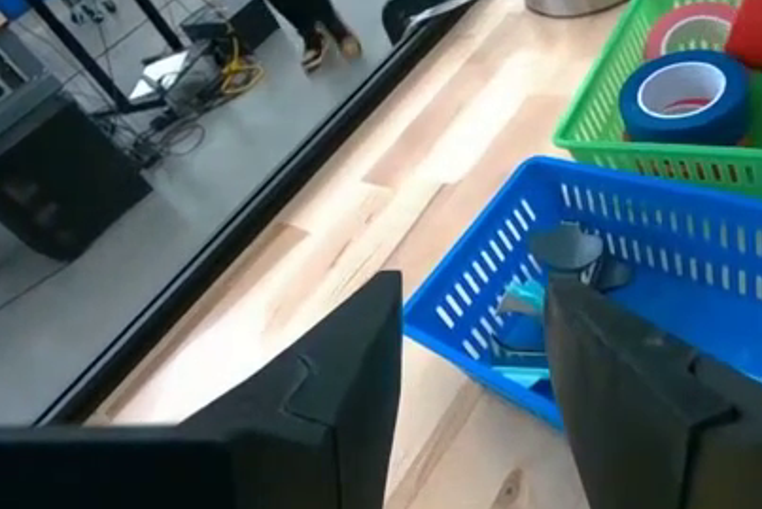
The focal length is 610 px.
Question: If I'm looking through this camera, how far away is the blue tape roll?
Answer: approximately 33.0 centimeters

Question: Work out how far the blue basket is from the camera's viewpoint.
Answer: approximately 25.9 centimeters

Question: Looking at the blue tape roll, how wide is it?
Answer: approximately 6.3 centimeters

